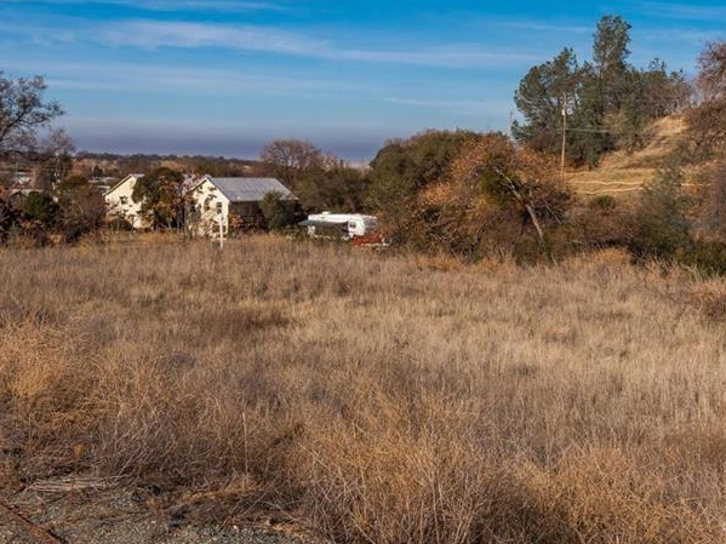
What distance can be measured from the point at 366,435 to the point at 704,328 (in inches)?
445

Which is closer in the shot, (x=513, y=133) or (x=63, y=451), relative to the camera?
(x=63, y=451)

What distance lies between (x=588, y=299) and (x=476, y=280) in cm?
470

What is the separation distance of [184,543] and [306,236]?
41.5m

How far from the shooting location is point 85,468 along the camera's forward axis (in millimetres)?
7115

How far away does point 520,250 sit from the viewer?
3603 centimetres

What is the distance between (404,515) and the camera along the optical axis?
18.7 feet

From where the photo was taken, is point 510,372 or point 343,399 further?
point 510,372

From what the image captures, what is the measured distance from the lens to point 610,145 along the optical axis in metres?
77.1

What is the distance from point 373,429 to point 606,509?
1700 millimetres

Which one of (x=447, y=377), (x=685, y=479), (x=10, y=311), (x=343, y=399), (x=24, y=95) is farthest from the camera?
(x=24, y=95)

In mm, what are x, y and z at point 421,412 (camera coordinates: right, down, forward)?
(397, 1018, 8357)

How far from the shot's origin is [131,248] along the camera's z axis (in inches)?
1255

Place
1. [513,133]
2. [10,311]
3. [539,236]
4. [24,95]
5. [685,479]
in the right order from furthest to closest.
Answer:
[513,133] → [24,95] → [539,236] → [10,311] → [685,479]

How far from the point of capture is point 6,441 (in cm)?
769

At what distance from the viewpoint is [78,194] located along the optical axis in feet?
199

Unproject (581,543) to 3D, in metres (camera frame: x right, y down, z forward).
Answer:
(1.01, 1.28, 5.62)

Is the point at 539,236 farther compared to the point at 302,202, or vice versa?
the point at 302,202

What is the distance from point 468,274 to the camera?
2749cm

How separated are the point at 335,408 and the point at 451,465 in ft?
8.08

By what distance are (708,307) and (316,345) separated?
27.3 feet

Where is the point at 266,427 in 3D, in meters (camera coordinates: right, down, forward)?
(-0.68, 1.06, 7.64)

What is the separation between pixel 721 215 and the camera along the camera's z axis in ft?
92.0
